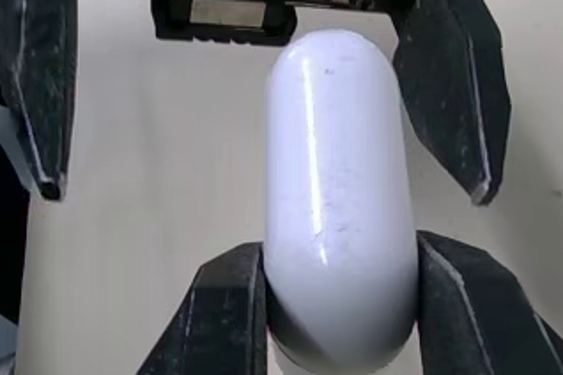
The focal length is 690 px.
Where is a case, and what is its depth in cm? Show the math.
Location: (331, 191)
Edge pixels: (265, 219), (412, 208)
Size in pixels = √((412 − 265)² + (219 − 208)²) = 147 px
Actual size ≈ 2.0 cm
Depth = focal length × actual size / size in pixels = 690 × 2.0 / 147 = 9.4 cm
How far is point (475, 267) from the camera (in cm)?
7.8
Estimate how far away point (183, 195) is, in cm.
27.1
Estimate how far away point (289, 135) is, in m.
0.098
